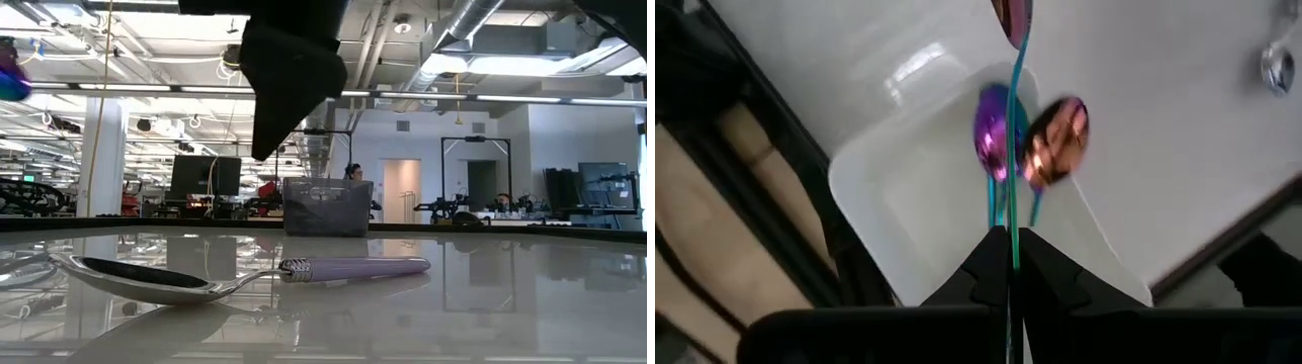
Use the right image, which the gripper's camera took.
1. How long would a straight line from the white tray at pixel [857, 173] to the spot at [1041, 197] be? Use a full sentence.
Measured in 3D, the distance from the white tray at pixel [857, 173] to the spot at [1041, 197] is 15.5 centimetres.
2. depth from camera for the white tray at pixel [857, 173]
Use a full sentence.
From the lens, the white tray at pixel [857, 173] is about 26.2 centimetres away.
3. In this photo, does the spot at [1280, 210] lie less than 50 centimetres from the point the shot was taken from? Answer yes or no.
yes
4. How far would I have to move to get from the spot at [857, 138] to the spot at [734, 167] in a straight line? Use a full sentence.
The distance from the spot at [857, 138] to the spot at [734, 167] is 8.9 centimetres.
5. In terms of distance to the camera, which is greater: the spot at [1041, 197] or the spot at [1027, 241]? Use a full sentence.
Ranking the spot at [1041, 197] and the spot at [1027, 241] by depth, the farther comes out as the spot at [1041, 197].
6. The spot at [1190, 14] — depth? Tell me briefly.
The depth of the spot at [1190, 14] is 28.3 centimetres.
